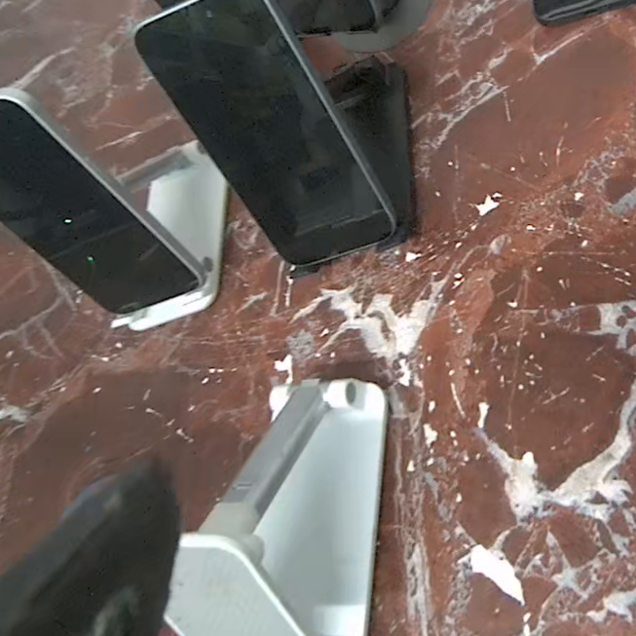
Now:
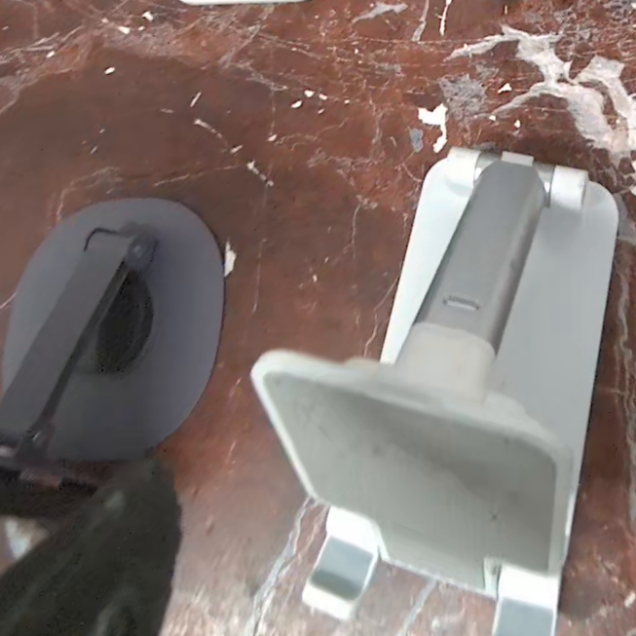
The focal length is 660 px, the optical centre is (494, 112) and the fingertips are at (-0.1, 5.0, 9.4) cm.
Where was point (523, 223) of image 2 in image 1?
[303, 423]
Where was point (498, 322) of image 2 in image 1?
[267, 493]
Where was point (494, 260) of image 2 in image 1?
[273, 453]
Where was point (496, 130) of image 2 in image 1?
[320, 363]
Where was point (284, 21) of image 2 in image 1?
[197, 325]
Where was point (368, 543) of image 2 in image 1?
out of view
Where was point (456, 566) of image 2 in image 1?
out of view
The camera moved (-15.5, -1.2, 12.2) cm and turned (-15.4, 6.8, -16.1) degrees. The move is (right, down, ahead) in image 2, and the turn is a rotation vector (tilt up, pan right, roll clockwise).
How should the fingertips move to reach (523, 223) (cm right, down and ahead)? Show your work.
Match in image 1: (303, 423)
Lens distortion: small
With the camera's turn undone = (303, 423) rotated by (15.4, -6.8, 16.1) degrees = (179, 166)
Parallax in x = 179 − 523 = -344 px
Pixels from centre = 179 − 494 = -315 px
Depth = (focal length × move right − pixels from centre × move ahead) ÷ parallax = (660 × (-15.5) − (-315) × 12.2) ÷ (-344) = (-10230 − (-3843)) ÷ (-344) = -6387 ÷ (-344) = 18.6 cm
Right of the camera ≈ 0.8 cm
Down from the camera ≈ 2.9 cm
From the fingertips = (right, down, depth) − fingertips = (0.8, 2.9, 18.6) − (-0.1, 5.0, 9.4) = (0.9, -2.1, 9.2) cm
If I closed now, would that point be between the fingertips? no
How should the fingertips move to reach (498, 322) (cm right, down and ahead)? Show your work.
Match in image 1: (267, 493)
Lens distortion: small
With the camera's turn undone = (267, 493) rotated by (15.4, -6.8, 16.1) degrees = (132, 218)
Parallax in x = 132 − 498 = -366 px
Pixels from centre = 132 − 494 = -362 px
Depth = (focal length × move right − pixels from centre × move ahead) ÷ parallax = (660 × (-15.5) − (-362) × 12.2) ÷ (-366) = (-10230 − (-4416.4)) ÷ (-366) = -5813.6 ÷ (-366) = 15.9 cm
Right of the camera ≈ 0.1 cm
Down from the camera ≈ 4.7 cm
From the fingertips = (right, down, depth) − fingertips = (0.1, 4.7, 15.9) − (-0.1, 5.0, 9.4) = (0.2, -0.3, 6.5) cm
If I closed now, would that point be between the fingertips? no
